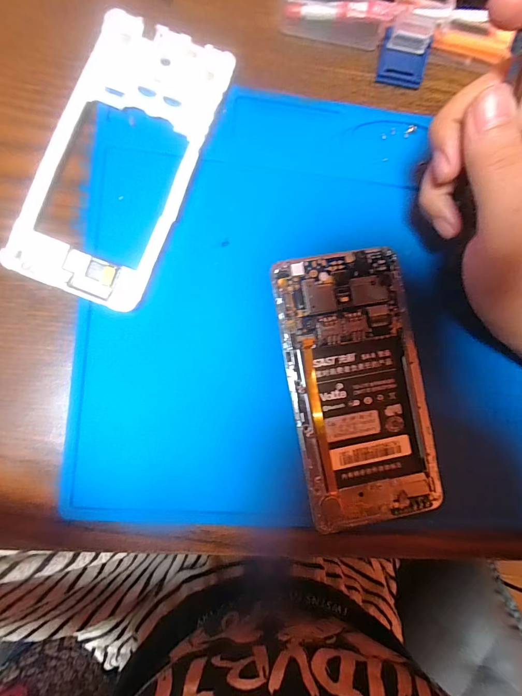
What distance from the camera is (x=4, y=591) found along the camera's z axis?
26.3 cm

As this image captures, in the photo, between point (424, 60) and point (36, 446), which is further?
point (424, 60)

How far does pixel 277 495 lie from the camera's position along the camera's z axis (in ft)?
0.60

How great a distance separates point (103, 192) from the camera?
179 mm

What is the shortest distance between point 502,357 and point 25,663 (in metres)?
0.49

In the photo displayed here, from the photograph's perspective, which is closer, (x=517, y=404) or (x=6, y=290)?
(x=6, y=290)

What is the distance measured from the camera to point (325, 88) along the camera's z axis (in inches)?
7.75

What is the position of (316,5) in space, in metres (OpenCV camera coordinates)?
(0.029, -0.182, 0.188)

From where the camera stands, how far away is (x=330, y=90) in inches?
7.76

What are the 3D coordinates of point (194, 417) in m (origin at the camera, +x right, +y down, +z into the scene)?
(-0.035, 0.037, 0.189)

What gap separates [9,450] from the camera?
17.2 cm

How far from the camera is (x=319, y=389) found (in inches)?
7.20

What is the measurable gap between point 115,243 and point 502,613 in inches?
23.75

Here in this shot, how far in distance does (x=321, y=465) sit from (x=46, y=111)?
23.2 centimetres

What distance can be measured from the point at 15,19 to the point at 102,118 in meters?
0.07

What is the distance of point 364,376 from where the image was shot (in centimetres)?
18.6

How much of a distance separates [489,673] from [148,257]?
1.913ft

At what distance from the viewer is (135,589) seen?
352mm

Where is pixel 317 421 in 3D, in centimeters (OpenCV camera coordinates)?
(2.9, 3.7, 17.9)

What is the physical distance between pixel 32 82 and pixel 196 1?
0.10 metres
